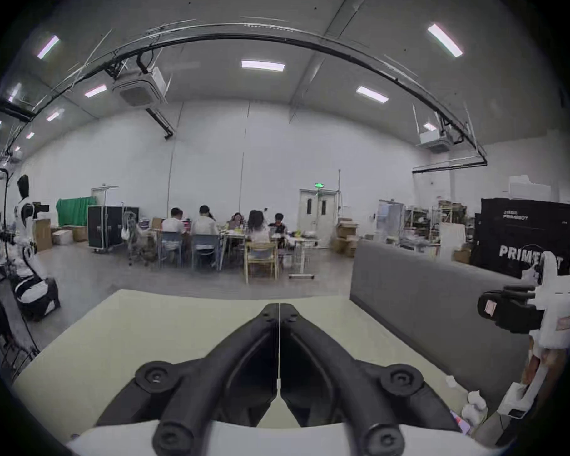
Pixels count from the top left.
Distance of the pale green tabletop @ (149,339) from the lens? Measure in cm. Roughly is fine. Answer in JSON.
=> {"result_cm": 64}
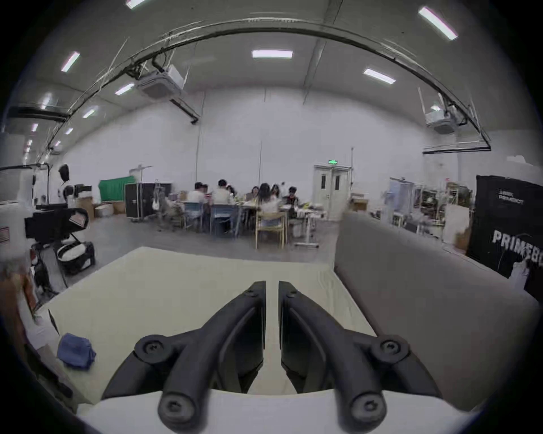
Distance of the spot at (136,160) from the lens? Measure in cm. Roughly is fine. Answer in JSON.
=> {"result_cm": 565}
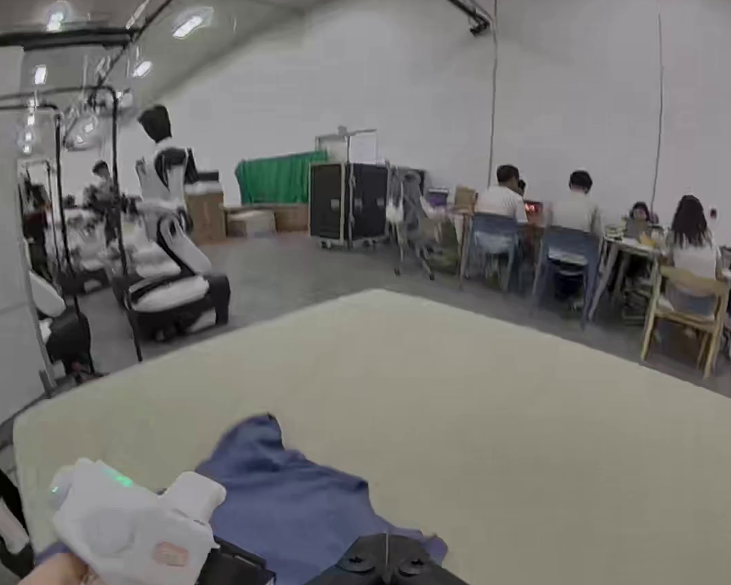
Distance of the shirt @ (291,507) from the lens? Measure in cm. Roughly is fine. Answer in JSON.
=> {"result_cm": 52}
